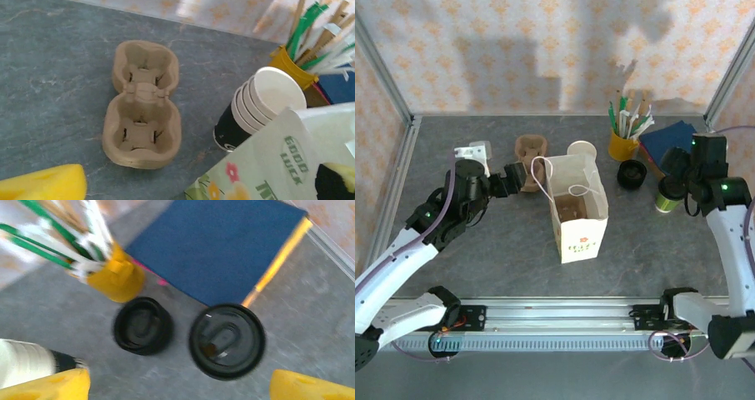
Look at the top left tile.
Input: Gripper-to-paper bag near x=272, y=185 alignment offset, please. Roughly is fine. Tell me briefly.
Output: About 3 inches right and 4 inches down.
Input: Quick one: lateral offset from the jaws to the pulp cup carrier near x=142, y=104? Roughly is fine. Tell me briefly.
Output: Maybe 3 inches left.
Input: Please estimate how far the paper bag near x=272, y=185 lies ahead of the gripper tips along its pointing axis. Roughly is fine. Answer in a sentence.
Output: I'd say 3 inches.
